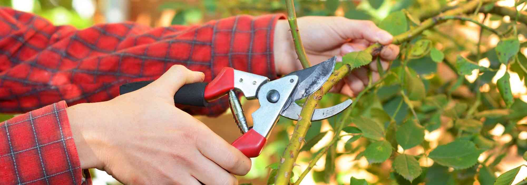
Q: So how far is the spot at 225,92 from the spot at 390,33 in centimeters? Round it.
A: About 20 centimeters
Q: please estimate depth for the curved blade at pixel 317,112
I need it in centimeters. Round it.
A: About 54 centimeters
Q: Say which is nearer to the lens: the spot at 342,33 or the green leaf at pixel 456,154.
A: The green leaf at pixel 456,154
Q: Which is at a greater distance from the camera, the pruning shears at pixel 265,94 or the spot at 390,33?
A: The spot at 390,33
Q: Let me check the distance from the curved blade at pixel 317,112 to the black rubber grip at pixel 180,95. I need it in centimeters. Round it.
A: About 13 centimeters
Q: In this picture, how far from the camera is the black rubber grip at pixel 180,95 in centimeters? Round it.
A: About 53 centimeters
